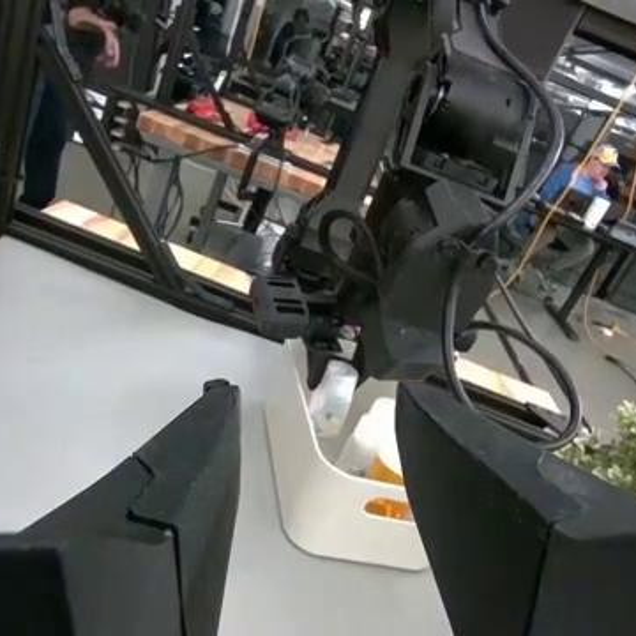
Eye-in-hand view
To center the white opaque bin @ (334,530) on the tool axis, the gripper moves 28 mm right and 219 mm down.
In the pointing direction, the distance still to close between the jaws and the white opaque bin @ (334,530) is 215 mm.
